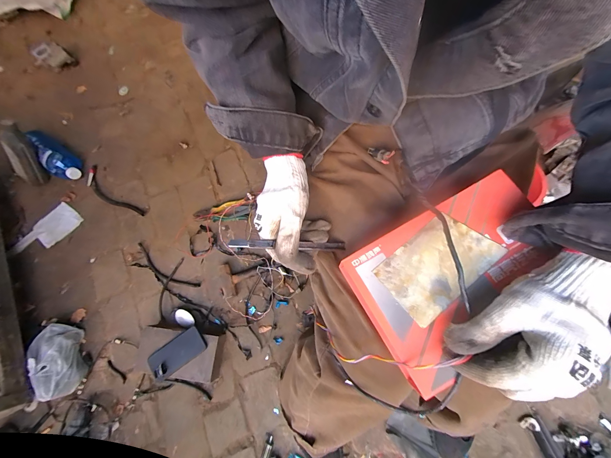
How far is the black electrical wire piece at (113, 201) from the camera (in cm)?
92.9
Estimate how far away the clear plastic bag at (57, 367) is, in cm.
74.1
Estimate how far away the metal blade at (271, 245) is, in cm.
33.6
